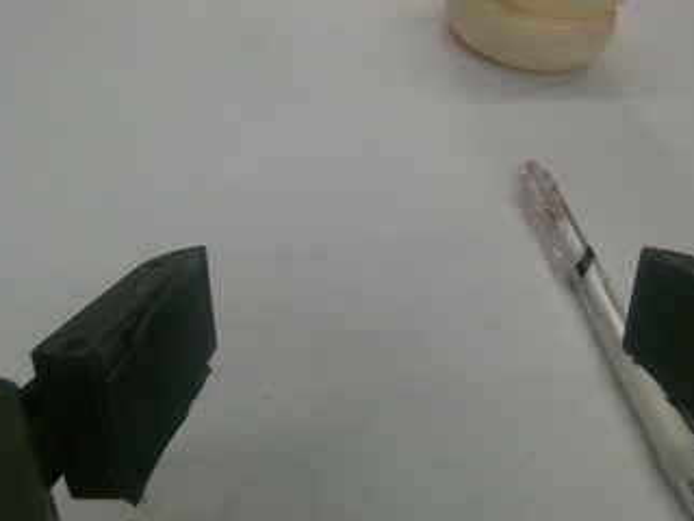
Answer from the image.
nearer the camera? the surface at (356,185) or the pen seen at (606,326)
the pen seen at (606,326)
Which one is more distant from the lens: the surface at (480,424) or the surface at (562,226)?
the surface at (562,226)
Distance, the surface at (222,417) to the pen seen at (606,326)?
123mm
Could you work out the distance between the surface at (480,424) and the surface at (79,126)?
195mm
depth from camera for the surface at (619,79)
277mm
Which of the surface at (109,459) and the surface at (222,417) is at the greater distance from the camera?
the surface at (222,417)
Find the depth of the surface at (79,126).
202mm
